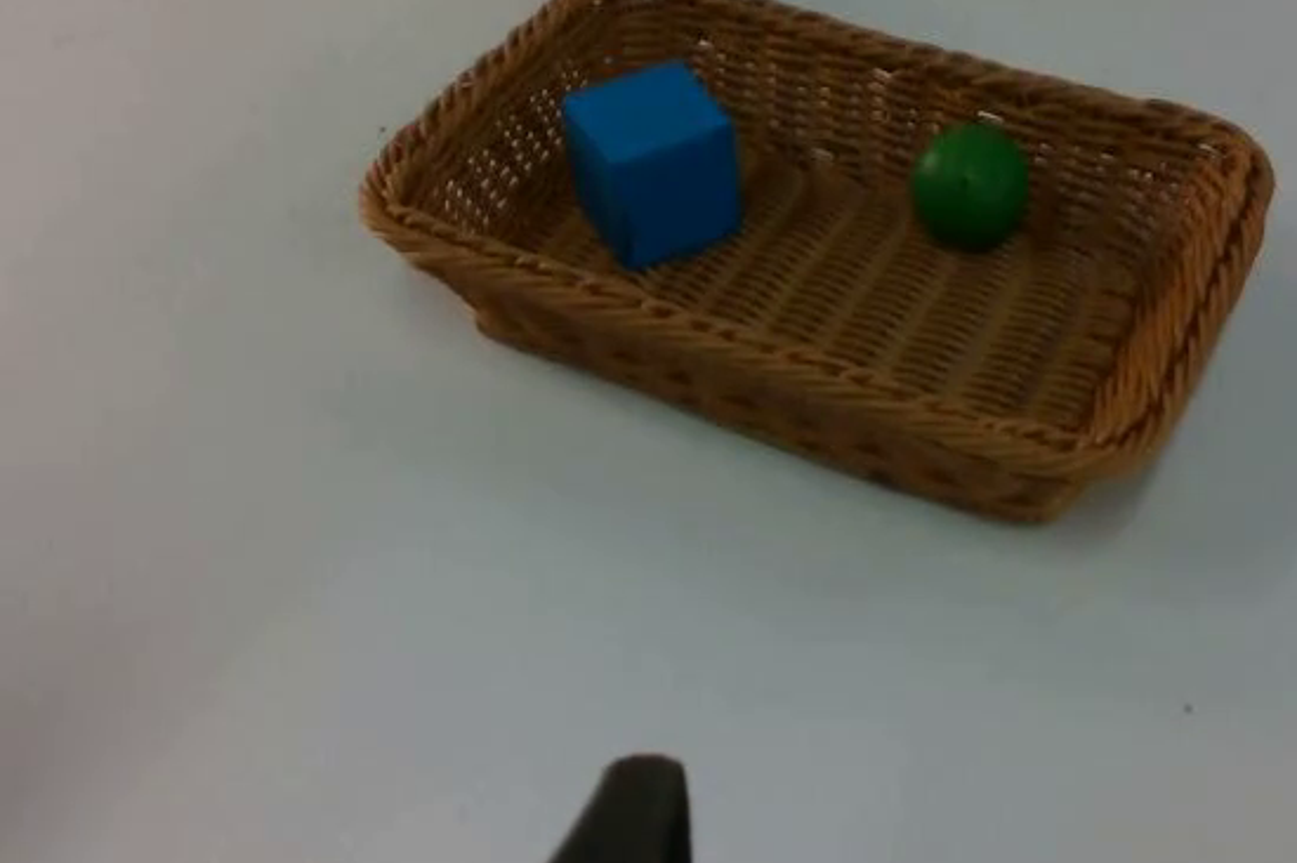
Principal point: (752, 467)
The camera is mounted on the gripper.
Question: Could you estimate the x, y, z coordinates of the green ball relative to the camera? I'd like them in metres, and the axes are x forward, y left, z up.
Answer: (0.529, -0.081, 0.110)

